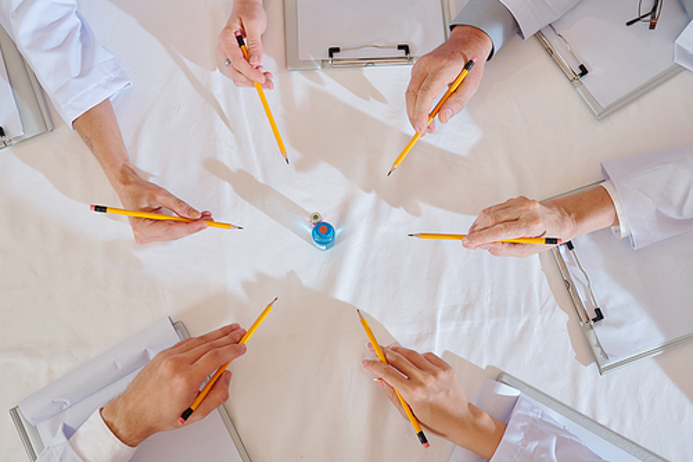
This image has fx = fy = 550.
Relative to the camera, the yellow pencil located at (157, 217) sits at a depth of 68 cm.
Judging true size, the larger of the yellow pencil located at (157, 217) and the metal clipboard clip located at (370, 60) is the yellow pencil.
